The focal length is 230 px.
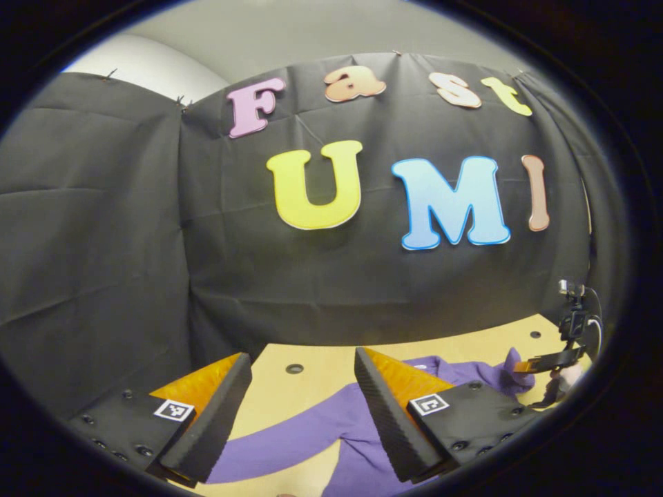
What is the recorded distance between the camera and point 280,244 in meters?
0.825

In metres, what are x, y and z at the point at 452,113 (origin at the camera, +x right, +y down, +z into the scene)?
(0.515, -0.604, 0.623)

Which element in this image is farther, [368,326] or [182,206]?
[182,206]

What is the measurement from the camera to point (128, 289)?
581 millimetres

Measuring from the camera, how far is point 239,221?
2.799 ft

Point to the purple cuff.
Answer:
(509, 369)

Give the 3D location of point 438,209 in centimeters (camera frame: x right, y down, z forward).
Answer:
(36.8, -14.9, 67.8)

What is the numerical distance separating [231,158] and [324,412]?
1.114 meters

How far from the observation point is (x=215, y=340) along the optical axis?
92.5 centimetres

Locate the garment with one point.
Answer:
(299, 439)

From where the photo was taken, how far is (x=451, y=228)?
2.188 ft

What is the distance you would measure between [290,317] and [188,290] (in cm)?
56.7

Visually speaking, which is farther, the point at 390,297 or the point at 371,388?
the point at 390,297

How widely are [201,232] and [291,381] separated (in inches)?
31.53

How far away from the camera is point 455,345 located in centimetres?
63.6

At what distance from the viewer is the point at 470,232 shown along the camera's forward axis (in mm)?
646

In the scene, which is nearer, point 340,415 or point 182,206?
point 340,415

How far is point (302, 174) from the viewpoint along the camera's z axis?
802 millimetres

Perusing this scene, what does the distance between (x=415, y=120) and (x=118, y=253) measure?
129.8cm
